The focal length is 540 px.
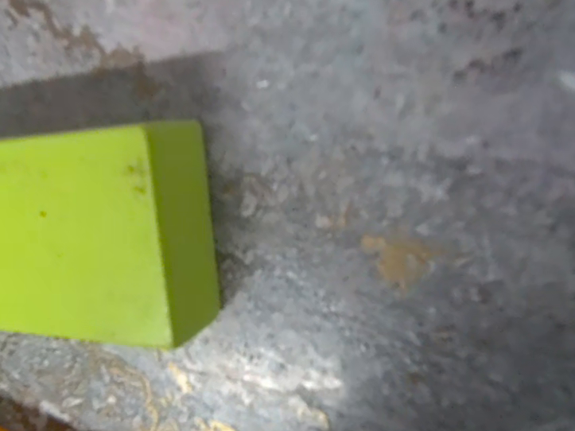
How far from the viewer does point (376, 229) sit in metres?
0.076

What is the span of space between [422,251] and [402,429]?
0.026 metres

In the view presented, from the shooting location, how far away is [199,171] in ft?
0.253

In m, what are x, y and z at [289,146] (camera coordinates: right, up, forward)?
(0.000, 0.009, 0.078)

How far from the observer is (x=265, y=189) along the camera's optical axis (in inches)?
3.18

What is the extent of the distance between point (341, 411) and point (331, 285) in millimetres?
20

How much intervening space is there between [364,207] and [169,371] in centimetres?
4.6

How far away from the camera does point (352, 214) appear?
3.02 inches

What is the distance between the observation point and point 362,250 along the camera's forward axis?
3.03 inches

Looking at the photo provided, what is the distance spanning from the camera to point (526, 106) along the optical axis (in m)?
0.067

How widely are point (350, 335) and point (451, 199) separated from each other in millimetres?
24

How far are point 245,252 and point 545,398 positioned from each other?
0.153 ft

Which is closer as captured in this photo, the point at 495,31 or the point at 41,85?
the point at 495,31

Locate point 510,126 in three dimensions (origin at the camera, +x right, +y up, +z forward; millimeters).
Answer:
(27, 10, 68)

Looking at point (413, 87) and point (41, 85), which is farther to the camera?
point (41, 85)

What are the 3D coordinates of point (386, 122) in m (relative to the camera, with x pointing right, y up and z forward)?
(0.013, 0.011, 0.073)

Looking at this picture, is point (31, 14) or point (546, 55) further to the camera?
point (31, 14)

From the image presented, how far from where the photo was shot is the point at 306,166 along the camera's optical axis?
78mm

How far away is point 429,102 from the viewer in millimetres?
71

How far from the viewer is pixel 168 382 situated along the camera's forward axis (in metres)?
0.094
